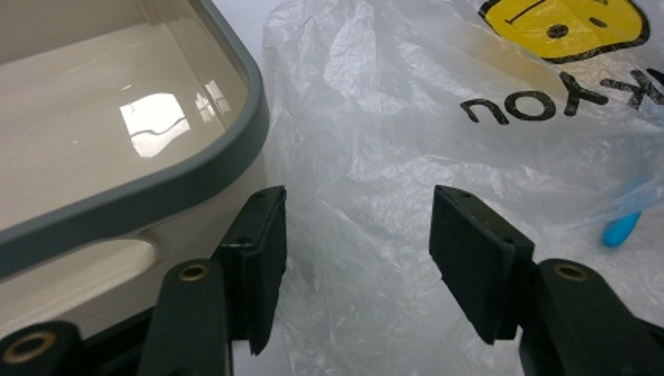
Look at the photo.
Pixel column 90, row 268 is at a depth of 165 mm.
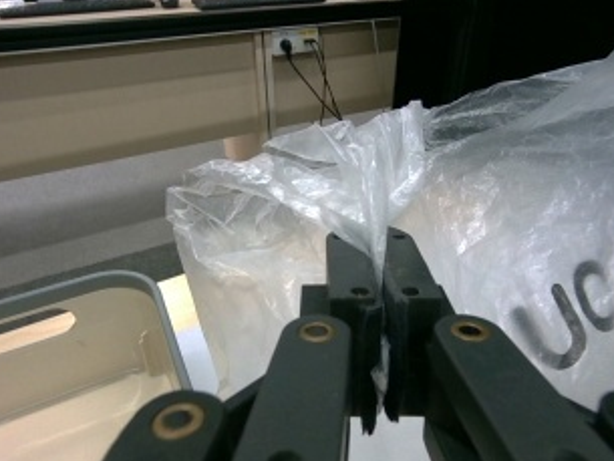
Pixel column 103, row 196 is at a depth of 2048 mm.
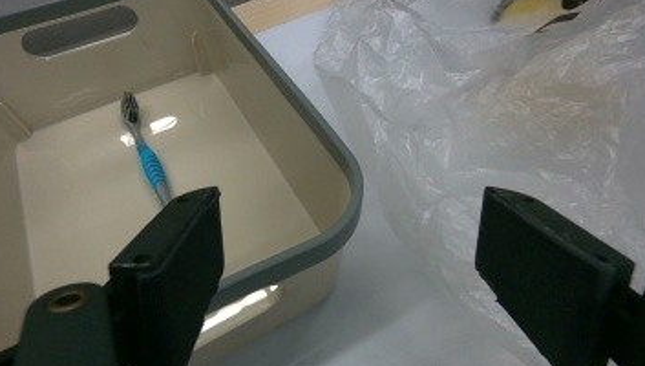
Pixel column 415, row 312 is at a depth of 231 mm.
